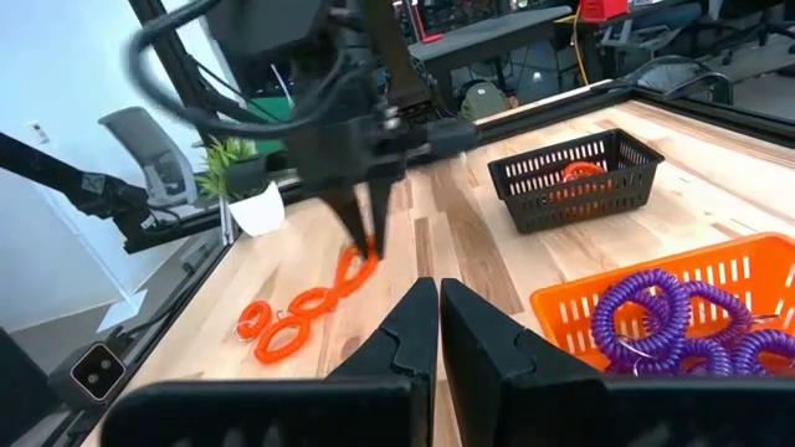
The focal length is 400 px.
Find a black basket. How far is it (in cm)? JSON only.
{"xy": [548, 203], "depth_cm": 40.6}
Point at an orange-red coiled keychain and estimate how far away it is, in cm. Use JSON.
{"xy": [324, 297], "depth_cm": 43.6}
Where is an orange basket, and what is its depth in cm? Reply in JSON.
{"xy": [747, 266], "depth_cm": 24.6}
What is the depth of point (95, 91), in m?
2.88
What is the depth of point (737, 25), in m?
2.92
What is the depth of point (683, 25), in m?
2.97
